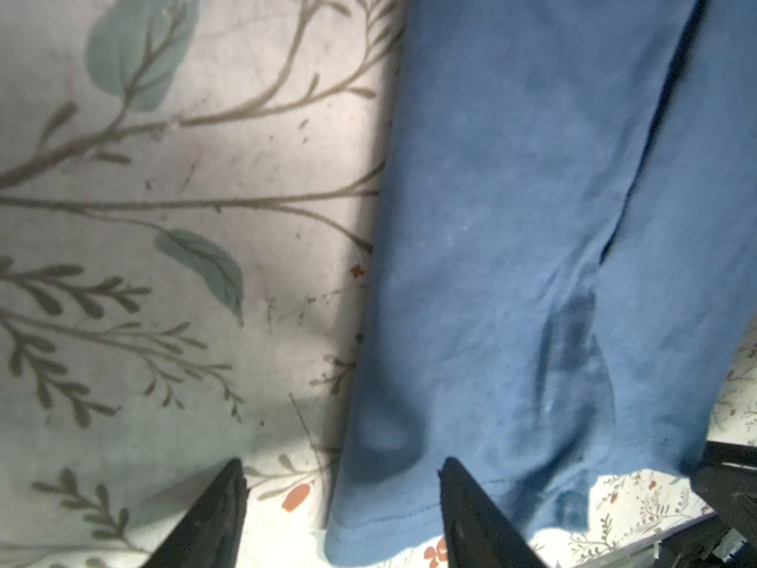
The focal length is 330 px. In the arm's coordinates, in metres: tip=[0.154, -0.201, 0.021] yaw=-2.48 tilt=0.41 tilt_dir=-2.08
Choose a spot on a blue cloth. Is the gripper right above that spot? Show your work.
Blue cloth: at (574, 253)
Going straight down, the gripper lands at: (323, 448)
Offset right in the image ≈ 0.078 m
Offset up in the image ≈ 0.057 m
Image right, in the arm's axes = (cos(yaw), sin(yaw)) = (cos(-2.48), sin(-2.48)) = (-0.789, -0.614)
Image up, in the arm's axes = (-sin(yaw), cos(yaw)) = (0.614, -0.789)
Move = offset right × image right + offset up × image up = 0.078 × (-0.789, -0.614) + 0.057 × (0.614, -0.789) = (-0.027, -0.093) m
New position = tip + move = (0.154, -0.201) + (-0.027, -0.093) = (0.127, -0.294) m
Length of the move = √((-0.027)² + (-0.093)²) = 0.097 m
Lined up (within 0.02 m)? 0.097 ≥ 0.02, so no
